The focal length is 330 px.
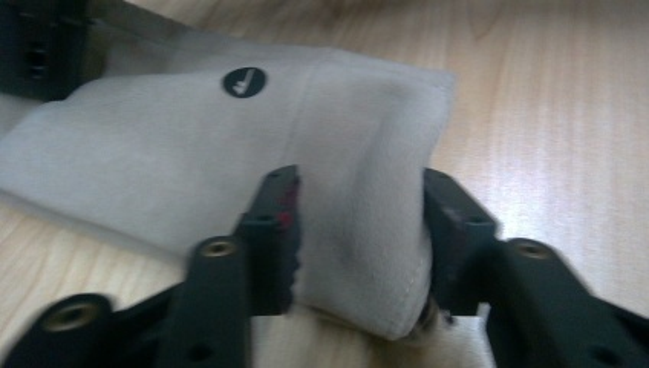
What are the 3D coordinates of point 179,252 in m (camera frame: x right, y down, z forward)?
(-0.043, 0.020, 0.099)

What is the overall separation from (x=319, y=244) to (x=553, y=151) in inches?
3.56

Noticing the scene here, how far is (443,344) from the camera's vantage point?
0.095 m

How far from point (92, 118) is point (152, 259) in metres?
0.059

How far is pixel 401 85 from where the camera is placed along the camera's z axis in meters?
0.112

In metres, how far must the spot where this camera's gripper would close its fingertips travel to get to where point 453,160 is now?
0.041

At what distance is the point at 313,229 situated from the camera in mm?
96

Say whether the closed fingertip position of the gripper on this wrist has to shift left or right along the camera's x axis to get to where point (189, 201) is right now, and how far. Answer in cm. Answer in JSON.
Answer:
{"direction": "left", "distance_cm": 5.2}

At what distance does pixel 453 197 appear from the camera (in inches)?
3.21

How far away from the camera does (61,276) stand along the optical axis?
4.56 inches

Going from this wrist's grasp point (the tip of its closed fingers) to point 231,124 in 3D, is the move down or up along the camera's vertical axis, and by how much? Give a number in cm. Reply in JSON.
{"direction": "up", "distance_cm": 2.8}

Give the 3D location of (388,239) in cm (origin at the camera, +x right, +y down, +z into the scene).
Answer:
(1.6, 1.4, 8.6)

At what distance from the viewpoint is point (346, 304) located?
86mm

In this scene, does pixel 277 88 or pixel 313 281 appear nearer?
pixel 313 281

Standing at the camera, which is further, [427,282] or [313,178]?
[313,178]

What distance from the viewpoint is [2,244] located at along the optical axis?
0.124 meters

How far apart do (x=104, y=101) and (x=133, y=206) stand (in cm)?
4.7

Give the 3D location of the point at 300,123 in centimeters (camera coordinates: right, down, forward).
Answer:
(-0.8, -2.1, 11.3)

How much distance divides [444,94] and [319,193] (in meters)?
0.054

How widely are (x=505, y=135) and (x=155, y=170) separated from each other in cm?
12.4

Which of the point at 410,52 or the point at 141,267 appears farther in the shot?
the point at 410,52

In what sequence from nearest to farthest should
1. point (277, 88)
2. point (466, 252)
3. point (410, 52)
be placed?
point (466, 252) < point (277, 88) < point (410, 52)

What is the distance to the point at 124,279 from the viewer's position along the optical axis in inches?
4.25

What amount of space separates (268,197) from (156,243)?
0.146ft

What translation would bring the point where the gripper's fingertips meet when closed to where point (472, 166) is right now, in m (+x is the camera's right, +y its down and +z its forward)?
(0.043, -0.014, 0.004)

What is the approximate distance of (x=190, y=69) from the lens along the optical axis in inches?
5.66

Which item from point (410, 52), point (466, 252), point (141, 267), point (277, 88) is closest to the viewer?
point (466, 252)
